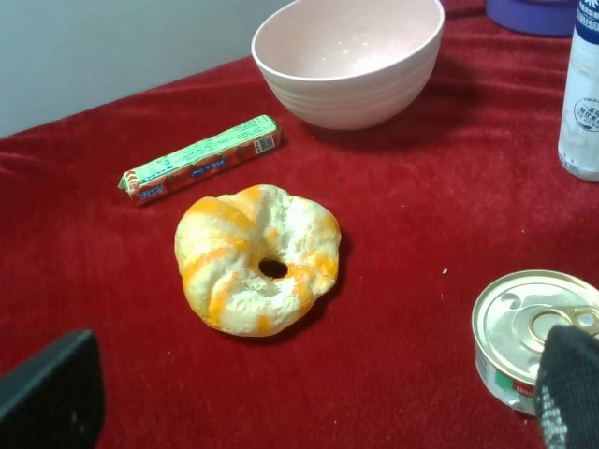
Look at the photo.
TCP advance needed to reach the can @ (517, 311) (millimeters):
138
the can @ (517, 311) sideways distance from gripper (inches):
right by 4
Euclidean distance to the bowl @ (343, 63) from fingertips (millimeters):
427
